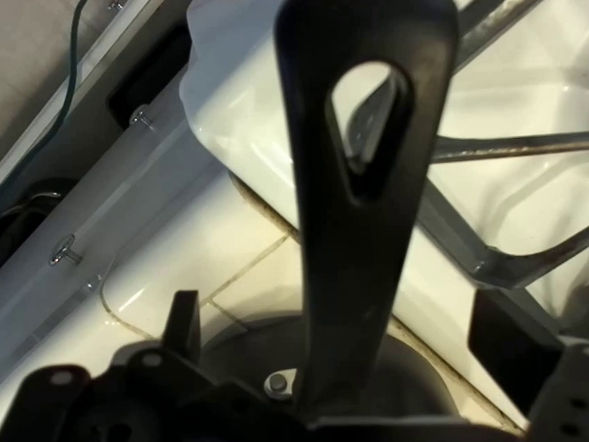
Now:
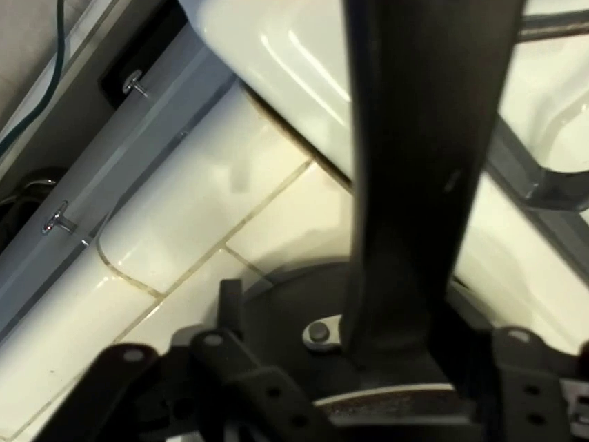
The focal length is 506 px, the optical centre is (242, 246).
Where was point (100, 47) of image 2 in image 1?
[110, 68]
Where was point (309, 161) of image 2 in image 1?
[286, 236]
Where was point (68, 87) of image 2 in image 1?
[77, 103]
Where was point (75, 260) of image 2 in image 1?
[81, 303]
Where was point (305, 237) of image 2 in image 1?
[281, 296]
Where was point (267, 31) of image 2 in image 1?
[254, 138]
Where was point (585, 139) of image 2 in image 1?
[531, 219]
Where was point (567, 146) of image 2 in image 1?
[516, 224]
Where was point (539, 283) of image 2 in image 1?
hidden
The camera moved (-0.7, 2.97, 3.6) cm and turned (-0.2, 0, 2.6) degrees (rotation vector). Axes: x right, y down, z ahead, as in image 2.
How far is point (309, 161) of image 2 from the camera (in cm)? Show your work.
Match in image 1: (286, 236)
Lens distortion: small
With the camera's turn undone = (286, 236) rotated by (0.2, 0, -2.6) degrees = (285, 232)
Shift in y = 232 − 161 = 71 px
Pixels from centre = 232 − 246 = -14 px
Depth = (focal length × move down − pixels from centre × move ahead) ÷ shift = (506 × 2.97 − (-14) × 3.6) ÷ 71 = (1502.82 − (-50.4)) ÷ 71 = 1553.22 ÷ 71 = 21.9 cm
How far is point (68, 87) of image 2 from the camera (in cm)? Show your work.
Match in image 1: (77, 103)
Lens distortion: small
With the camera's turn undone = (77, 103) rotated by (0.2, 0, -2.6) degrees = (70, 109)
Shift in y = 109 − 87 = 22 px
Pixels from centre = 109 − 246 = -137 px
Depth = (focal length × move down − pixels from centre × move ahead) ÷ shift = (506 × 2.97 − (-137) × 3.6) ÷ 22 = (1502.82 − (-493.2)) ÷ 22 = 1996.02 ÷ 22 = 90.7 cm
